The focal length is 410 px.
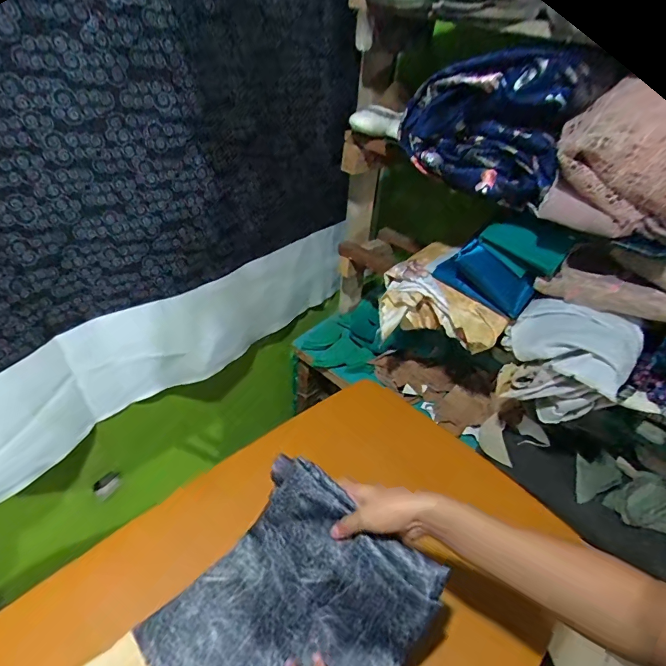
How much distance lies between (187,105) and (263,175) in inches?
8.59

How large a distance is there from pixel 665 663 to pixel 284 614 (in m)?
0.35

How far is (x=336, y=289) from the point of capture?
1212mm

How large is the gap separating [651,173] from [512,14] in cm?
33.0

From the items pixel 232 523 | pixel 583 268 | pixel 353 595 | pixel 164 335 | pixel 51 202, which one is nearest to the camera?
pixel 353 595

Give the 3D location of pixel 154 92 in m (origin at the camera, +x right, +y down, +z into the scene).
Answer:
(-0.254, -0.343, 0.585)

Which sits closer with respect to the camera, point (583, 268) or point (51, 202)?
point (51, 202)

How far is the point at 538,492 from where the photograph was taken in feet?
2.64

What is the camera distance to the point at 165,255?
0.72 metres

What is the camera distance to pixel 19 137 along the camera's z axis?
511 millimetres

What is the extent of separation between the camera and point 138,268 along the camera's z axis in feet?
2.32

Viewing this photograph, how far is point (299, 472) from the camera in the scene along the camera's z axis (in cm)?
47.8

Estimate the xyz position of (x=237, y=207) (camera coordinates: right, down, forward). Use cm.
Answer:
(-18.6, -24.4, 80.0)

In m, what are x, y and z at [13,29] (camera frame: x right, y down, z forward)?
(-0.357, -0.340, 0.460)

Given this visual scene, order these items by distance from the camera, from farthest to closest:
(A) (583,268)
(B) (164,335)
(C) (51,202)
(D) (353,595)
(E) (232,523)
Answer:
1. (B) (164,335)
2. (E) (232,523)
3. (A) (583,268)
4. (C) (51,202)
5. (D) (353,595)

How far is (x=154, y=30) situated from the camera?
0.55m

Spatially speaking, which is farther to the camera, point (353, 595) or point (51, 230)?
point (51, 230)

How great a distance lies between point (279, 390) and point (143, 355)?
0.46m

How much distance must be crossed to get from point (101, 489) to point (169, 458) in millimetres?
179

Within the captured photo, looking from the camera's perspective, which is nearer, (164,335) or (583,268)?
(583,268)

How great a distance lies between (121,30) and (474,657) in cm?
101.4

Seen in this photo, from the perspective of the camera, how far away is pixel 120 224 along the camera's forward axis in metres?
0.65

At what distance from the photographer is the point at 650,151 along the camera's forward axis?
513mm
